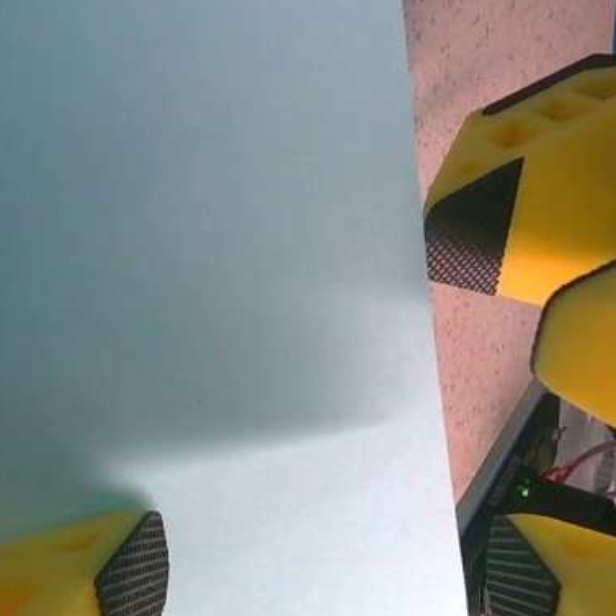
(1) Locate the pale blue paper and estimate the distance from the camera (centimeters). If something is missing from the image, reply "N/A".
Solution: 123,211, 7.5 cm
